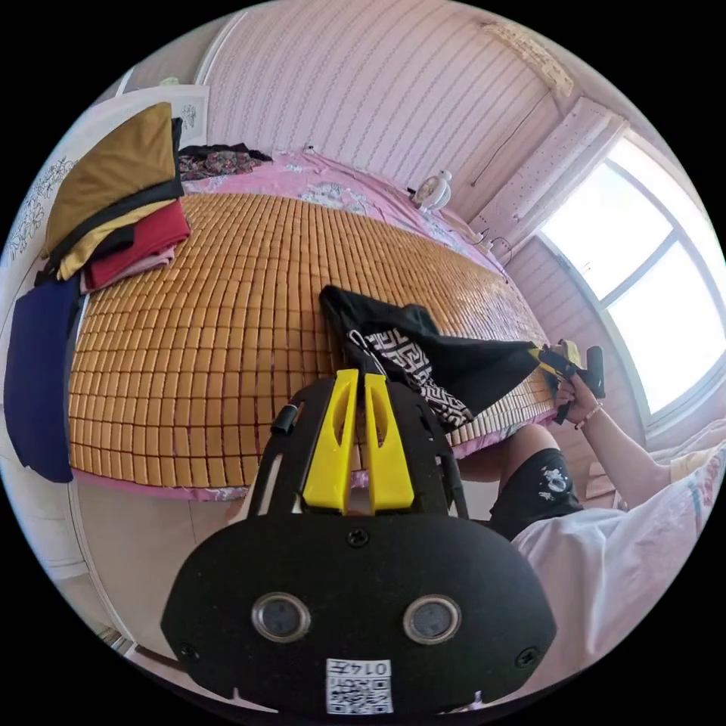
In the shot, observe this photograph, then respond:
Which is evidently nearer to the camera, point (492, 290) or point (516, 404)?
point (516, 404)

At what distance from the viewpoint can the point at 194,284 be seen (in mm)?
366

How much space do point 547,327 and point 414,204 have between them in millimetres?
1623

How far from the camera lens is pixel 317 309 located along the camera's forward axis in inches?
18.28

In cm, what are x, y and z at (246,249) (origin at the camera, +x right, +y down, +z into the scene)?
(-31.6, -32.1, 46.4)

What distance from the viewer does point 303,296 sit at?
1.530ft

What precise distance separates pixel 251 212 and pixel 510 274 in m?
2.412

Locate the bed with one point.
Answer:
(226, 303)

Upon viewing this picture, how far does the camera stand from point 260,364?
0.357 meters

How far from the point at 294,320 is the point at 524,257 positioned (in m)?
2.474

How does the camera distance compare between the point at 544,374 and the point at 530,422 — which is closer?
the point at 530,422

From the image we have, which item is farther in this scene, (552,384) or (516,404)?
(552,384)

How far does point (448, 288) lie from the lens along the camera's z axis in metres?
0.793

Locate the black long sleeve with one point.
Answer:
(424,355)

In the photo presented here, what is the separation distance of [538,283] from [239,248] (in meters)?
2.433

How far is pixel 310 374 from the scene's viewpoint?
0.391 m

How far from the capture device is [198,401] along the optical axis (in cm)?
28.6

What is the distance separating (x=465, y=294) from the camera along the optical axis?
83.9 cm

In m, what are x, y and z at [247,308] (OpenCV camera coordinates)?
(-0.244, -0.130, 0.395)
